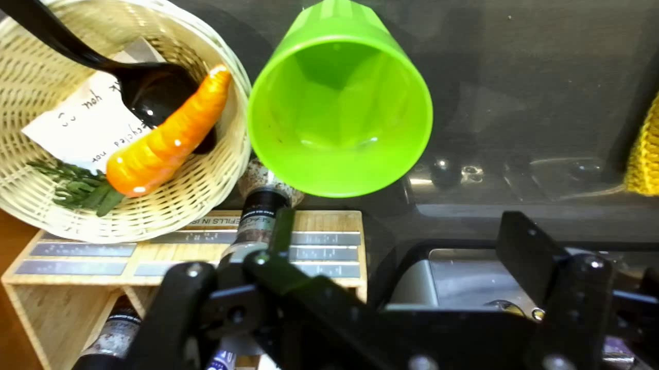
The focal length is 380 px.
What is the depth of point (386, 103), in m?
0.237
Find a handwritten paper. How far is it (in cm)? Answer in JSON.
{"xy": [90, 126], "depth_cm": 29.2}
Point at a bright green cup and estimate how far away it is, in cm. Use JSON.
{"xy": [340, 116], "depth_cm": 26.2}
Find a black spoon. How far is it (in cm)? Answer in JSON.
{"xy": [158, 85], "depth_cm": 25.6}
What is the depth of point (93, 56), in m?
0.223
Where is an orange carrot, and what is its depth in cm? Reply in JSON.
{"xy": [145, 163], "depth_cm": 25.8}
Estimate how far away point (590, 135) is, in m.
0.305
